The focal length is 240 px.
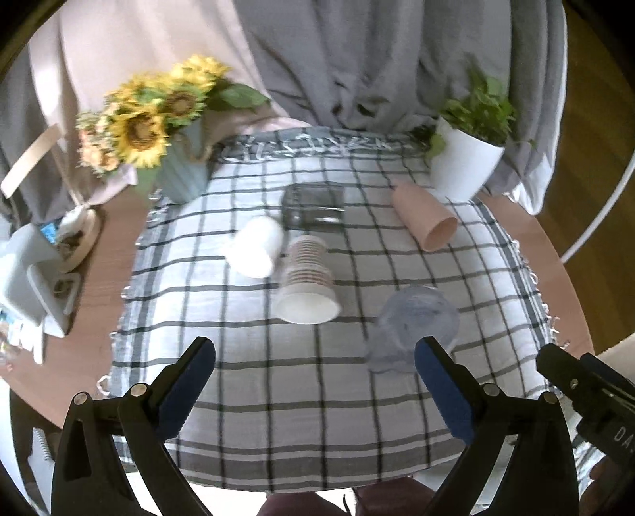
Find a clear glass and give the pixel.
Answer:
(316, 205)

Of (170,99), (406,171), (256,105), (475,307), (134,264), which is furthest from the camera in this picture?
(406,171)

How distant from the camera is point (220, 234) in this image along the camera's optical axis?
379mm

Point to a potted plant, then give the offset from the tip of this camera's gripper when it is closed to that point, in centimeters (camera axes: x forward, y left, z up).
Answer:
[464, 162], offset (21.9, -27.2, 22.9)

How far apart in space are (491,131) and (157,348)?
2.188ft

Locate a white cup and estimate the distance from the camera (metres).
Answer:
(255,247), 0.286 metres

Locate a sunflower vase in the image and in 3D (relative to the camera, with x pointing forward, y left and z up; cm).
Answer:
[181,167], at (35.7, 23.3, 17.9)

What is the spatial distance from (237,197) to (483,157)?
0.461 metres

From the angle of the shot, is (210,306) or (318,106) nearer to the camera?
(210,306)

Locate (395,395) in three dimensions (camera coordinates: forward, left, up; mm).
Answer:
(248, -94, -147)

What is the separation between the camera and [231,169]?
0.482 meters

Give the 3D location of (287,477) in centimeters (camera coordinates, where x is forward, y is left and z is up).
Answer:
(19.6, 3.0, -23.1)

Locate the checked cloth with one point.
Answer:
(318, 380)

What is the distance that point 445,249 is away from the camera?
1.193 feet

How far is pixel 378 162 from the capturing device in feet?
1.615

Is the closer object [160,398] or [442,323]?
[160,398]

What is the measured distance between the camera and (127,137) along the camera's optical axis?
0.731 feet

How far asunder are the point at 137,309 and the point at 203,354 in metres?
0.307

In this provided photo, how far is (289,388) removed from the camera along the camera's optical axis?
25.6cm

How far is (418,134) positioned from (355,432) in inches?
23.61

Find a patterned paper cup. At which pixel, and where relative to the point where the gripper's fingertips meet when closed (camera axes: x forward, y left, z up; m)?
[306,285], offset (0.121, 0.008, 0.018)

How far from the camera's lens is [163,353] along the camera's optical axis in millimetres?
270

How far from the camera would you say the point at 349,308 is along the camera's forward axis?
0.310 m
